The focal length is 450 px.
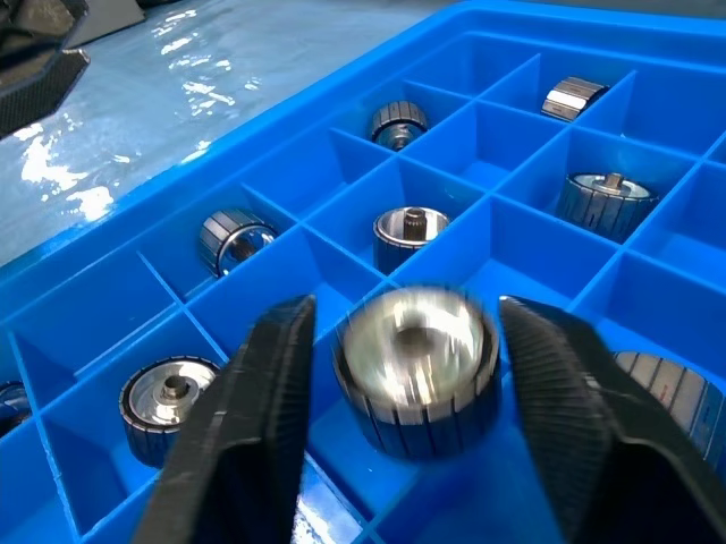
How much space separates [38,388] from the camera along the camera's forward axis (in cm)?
14.4

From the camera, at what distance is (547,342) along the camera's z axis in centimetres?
8.0

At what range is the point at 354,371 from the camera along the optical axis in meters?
0.095

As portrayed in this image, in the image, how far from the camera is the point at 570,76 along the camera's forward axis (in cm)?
21.5

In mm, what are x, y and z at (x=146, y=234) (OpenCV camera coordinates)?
(-83, -15, 178)

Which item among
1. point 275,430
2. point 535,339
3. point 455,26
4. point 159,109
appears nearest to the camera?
point 275,430

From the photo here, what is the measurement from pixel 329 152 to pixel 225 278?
3.60 inches

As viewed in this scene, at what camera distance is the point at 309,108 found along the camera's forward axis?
210 mm

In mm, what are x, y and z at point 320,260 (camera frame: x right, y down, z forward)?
(-13, -5, 177)

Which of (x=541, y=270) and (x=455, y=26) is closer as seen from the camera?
(x=541, y=270)

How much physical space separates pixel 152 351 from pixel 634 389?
13.8cm

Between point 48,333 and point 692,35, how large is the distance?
10.96 inches

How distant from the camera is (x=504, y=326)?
10.3cm

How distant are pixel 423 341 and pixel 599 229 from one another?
10.6cm

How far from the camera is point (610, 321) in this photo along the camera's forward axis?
0.492 feet

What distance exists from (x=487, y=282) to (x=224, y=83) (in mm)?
336

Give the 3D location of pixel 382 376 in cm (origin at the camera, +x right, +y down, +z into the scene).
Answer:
(0.6, 2.2, 9.3)

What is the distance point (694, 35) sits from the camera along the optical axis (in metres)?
0.178

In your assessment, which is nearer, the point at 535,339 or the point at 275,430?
the point at 275,430

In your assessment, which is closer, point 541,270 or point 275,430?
point 275,430

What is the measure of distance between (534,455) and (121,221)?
0.529 ft

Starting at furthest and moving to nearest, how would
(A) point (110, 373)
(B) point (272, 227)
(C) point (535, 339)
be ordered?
(B) point (272, 227) → (A) point (110, 373) → (C) point (535, 339)

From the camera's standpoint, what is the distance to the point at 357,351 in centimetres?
9.8
